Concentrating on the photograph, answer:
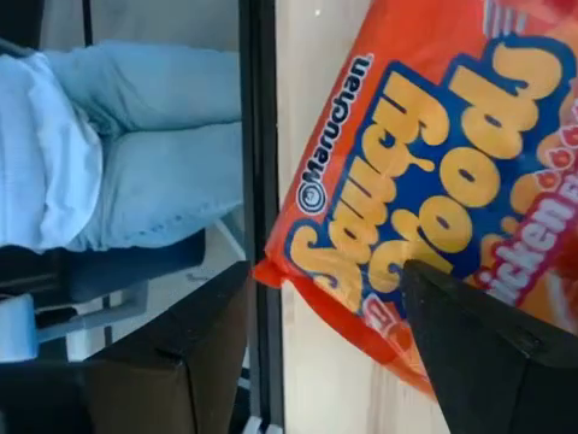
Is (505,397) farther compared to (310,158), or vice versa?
(310,158)

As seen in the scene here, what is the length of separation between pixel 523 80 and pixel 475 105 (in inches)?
0.43

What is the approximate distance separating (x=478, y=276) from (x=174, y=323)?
69 mm

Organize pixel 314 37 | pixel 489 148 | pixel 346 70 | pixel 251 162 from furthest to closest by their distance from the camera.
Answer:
pixel 251 162 > pixel 314 37 > pixel 346 70 > pixel 489 148

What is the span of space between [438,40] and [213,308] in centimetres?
8.3

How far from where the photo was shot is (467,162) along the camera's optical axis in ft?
0.30

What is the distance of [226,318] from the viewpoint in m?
0.08

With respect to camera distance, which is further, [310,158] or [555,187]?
[310,158]

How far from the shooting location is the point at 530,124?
84mm

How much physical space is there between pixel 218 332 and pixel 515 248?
67 mm

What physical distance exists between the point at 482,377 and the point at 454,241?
0.114 ft

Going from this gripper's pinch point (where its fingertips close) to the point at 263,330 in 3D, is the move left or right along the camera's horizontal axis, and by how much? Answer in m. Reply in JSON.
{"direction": "left", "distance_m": 0.025}

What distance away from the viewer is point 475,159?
0.09 metres

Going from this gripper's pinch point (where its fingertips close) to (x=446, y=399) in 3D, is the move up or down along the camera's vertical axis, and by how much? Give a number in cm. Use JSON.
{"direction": "down", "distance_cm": 2.1}

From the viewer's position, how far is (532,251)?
3.32 inches

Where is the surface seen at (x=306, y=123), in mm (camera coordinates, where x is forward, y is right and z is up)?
(160, 7, 38)

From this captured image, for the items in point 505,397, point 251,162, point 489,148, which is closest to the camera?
point 505,397

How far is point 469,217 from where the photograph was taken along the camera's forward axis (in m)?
0.09

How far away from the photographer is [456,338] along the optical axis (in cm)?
7.8

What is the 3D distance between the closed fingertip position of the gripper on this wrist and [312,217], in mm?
22

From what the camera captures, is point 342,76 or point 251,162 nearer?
point 342,76

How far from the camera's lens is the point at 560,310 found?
0.267ft

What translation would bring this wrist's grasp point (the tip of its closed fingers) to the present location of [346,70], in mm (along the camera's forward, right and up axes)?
(6, 4, 61)

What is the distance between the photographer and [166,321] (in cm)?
7.3

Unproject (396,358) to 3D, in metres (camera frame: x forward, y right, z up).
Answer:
(0.112, 0.031, -0.041)

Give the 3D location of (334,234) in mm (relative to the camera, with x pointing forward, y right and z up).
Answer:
(115, 13, -5)

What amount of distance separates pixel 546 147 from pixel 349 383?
116 mm
